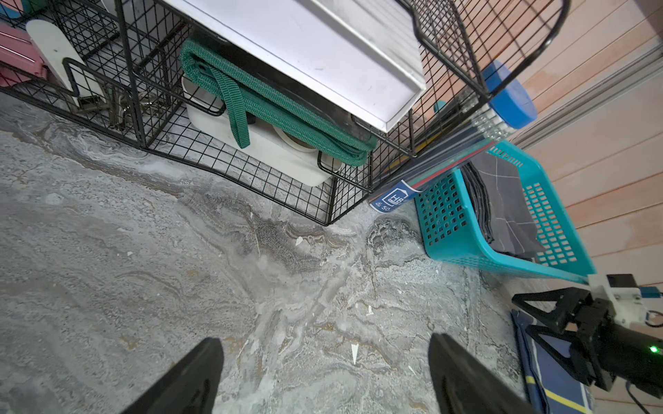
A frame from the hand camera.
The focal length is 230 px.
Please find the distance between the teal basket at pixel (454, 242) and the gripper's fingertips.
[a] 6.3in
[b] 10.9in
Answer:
b
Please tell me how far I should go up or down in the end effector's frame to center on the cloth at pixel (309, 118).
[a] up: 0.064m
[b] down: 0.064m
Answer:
a
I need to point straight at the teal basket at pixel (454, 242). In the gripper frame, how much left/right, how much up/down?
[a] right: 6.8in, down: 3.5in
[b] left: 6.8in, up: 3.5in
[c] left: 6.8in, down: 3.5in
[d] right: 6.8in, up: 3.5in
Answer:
a
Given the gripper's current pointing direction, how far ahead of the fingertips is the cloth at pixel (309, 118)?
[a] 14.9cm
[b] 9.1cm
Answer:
a
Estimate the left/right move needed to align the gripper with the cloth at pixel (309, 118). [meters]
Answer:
Left: 0.015m
